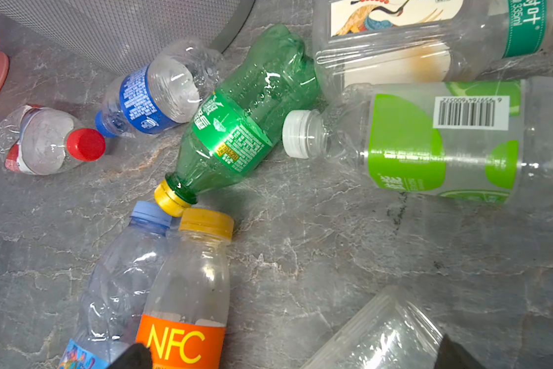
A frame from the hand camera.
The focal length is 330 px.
Reading the photo row by row from the top, which of the green bottle at (234, 134) or the orange NFC bottle at (181, 332) would you reach first? the green bottle
Say someone nudges the orange NFC bottle at (181, 332) straight away from the middle of the picture. Would it slide right or left? left
Rejecting the object shown higher in the frame, which of the orange NFC bottle at (181, 332) or the green bottle at (234, 134) would be chosen? the orange NFC bottle
